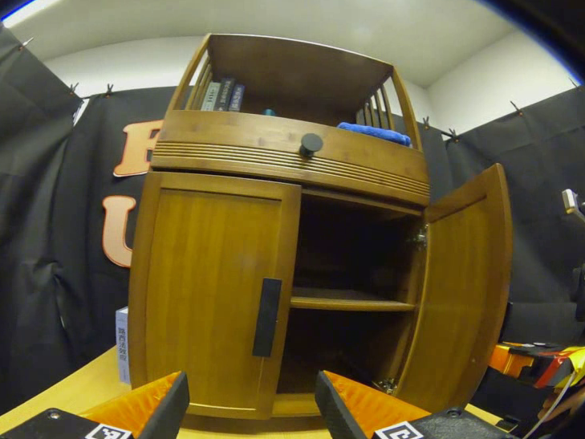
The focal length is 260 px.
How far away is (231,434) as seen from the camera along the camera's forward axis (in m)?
0.373

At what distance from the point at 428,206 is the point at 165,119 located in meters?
0.548

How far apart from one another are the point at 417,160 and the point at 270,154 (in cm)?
31.5

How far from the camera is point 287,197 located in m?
0.433

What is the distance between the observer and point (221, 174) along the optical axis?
424 millimetres

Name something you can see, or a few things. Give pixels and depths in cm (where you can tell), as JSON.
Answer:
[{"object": "inner shelf", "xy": [348, 302], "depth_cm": 46.3}, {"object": "black vertical handle", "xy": [267, 317], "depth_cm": 35.8}, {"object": "wooden shoe cabinet", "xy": [289, 158], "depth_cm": 44.8}, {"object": "white box", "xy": [122, 345]}, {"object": "blue cloth", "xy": [373, 132], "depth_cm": 52.7}]

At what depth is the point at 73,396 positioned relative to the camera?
0.951 ft

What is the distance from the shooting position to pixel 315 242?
0.788 meters

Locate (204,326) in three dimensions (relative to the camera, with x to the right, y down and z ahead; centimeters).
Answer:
(-14.3, 19.8, 37.0)

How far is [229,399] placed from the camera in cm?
36.2

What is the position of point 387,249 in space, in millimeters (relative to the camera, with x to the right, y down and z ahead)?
(242, 80, 611)

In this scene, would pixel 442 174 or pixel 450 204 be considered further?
pixel 442 174

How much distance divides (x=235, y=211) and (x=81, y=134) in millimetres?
1104

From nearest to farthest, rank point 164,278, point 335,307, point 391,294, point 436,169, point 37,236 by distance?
point 164,278, point 335,307, point 391,294, point 37,236, point 436,169

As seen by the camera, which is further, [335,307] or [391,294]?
[391,294]

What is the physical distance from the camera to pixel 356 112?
93.4 cm

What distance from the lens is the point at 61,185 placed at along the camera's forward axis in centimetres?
77.5

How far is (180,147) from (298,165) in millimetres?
213
